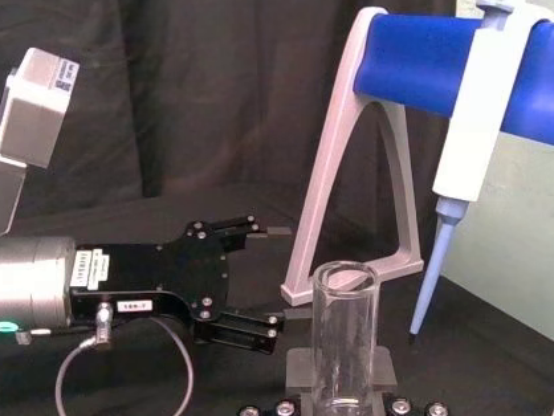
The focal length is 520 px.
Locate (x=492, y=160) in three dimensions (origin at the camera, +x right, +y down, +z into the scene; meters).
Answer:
(0.351, -0.077, 0.835)

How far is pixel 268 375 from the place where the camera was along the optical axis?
0.42 metres

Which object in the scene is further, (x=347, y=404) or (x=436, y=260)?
(x=436, y=260)

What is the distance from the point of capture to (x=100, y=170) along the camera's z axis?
0.74m

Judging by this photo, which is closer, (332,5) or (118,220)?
(118,220)

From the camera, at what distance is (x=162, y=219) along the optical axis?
719mm

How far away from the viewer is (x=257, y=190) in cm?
81.5

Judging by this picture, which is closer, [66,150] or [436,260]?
[436,260]

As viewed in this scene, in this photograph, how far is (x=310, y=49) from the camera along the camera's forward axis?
2.583 ft

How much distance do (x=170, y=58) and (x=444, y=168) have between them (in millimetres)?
512

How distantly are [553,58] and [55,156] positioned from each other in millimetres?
619

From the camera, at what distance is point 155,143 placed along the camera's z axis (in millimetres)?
768

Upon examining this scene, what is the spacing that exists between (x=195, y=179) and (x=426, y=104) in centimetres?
49.5

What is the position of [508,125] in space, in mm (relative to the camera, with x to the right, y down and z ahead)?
(144, -52, 318)

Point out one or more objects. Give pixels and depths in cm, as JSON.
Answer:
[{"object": "tube", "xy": [341, 334], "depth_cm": 14.1}]

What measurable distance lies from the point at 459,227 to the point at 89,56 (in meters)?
0.67

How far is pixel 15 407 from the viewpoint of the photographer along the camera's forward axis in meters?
0.39

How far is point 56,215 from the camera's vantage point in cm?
73.7
